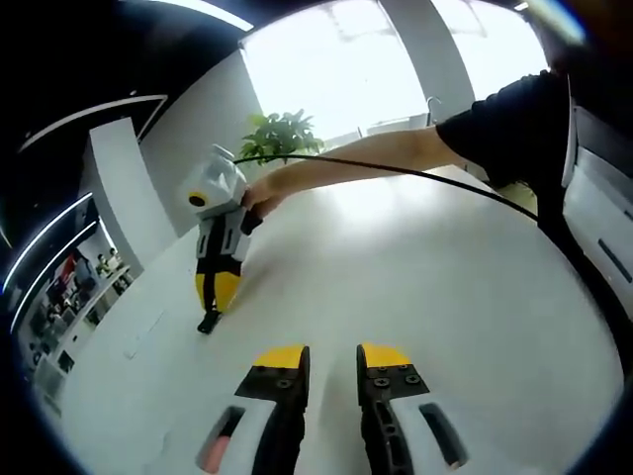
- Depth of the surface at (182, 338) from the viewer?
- 0.209 m
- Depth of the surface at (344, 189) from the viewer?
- 0.516 m
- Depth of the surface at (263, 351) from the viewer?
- 0.167 m
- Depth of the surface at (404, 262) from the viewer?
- 0.211 m
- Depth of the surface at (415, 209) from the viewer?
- 0.306 m
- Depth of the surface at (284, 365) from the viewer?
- 0.088 m
